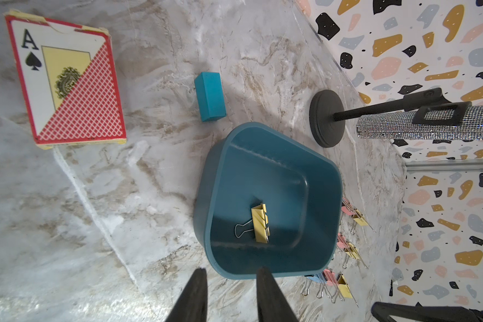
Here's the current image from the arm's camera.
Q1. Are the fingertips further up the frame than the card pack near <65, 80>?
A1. no

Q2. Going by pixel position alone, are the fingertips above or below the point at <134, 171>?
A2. below

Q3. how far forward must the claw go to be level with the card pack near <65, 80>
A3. 10.9 centimeters

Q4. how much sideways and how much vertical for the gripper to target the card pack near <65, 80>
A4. 14.0 centimeters left, then 8.2 centimeters up

